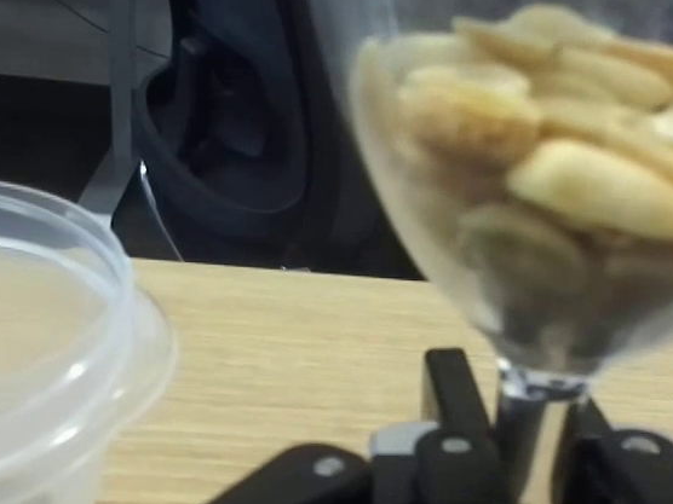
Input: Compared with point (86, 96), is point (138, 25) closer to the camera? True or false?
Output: True.
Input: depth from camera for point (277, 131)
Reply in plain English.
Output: Roughly 103.5 cm from the viewpoint.
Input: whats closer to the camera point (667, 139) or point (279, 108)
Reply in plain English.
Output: Point (667, 139) is closer.
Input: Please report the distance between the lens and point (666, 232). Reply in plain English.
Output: Roughly 9.3 cm from the viewpoint.
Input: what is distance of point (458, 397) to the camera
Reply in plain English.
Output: I'd estimate 14.5 cm.
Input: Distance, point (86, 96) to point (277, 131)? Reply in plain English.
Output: My estimate is 195.1 cm.
